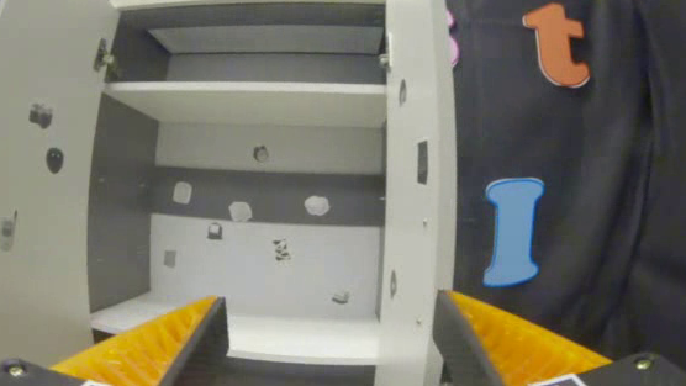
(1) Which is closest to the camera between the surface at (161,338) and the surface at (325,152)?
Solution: The nearer one is the surface at (161,338).
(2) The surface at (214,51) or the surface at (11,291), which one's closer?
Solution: The surface at (11,291) is nearer the lens.
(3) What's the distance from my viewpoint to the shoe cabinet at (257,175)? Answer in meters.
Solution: That's 0.823 m.
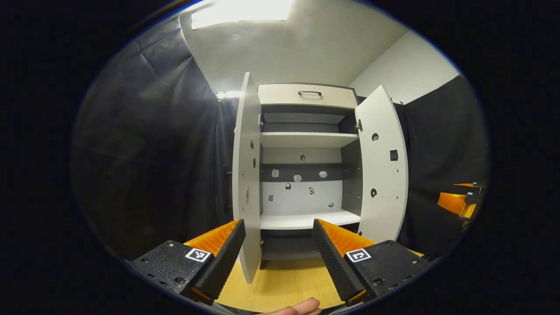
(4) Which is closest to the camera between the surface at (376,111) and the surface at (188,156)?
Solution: The nearer one is the surface at (376,111).
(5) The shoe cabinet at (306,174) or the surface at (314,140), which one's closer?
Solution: The surface at (314,140) is nearer the lens.
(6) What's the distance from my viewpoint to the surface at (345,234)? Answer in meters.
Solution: That's 0.101 m.
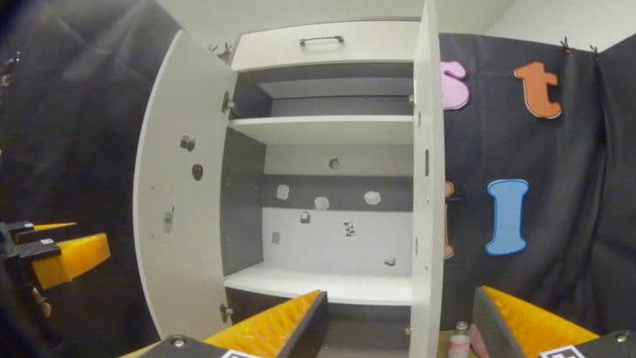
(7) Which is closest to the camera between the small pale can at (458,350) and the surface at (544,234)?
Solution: The nearer one is the small pale can at (458,350).
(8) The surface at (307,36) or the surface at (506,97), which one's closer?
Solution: The surface at (307,36) is nearer the lens.
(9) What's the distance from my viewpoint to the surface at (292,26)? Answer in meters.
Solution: That's 0.660 m.
